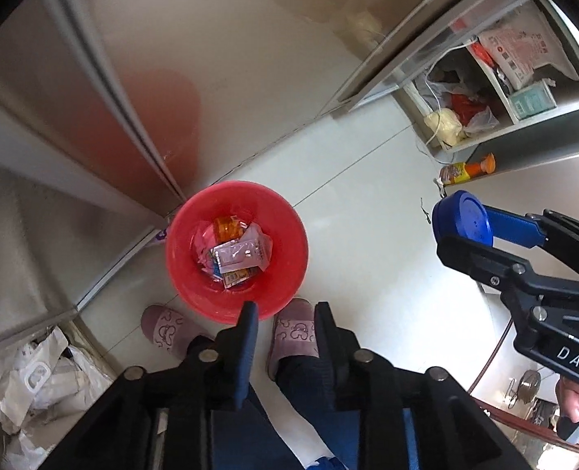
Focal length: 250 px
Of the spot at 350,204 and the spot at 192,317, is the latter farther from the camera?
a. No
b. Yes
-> a. No
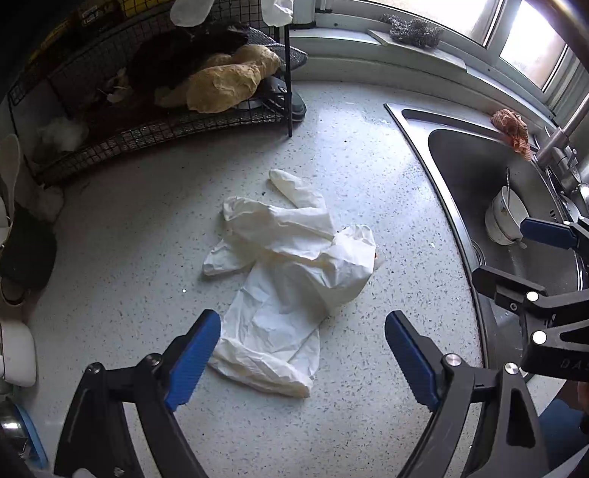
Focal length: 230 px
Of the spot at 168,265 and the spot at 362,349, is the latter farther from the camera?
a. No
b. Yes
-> a. No
